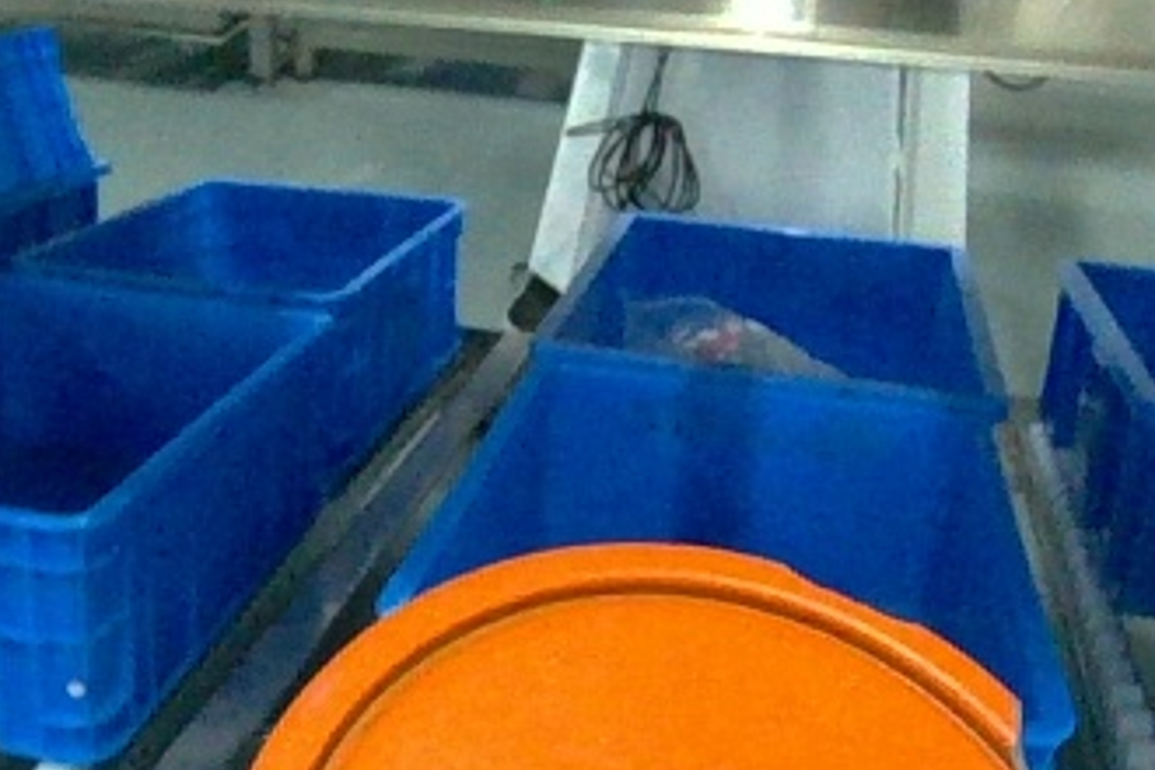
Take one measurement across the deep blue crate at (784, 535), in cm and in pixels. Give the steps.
Physical span ≈ 33.7 cm
Edge pixels: (477, 456), (1036, 600)
Apparent span = sqrt((1036 - 477)^2 + (600 - 456)^2) = 577 px
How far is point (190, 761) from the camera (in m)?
0.830
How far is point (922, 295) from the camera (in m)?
1.437
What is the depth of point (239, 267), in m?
1.614
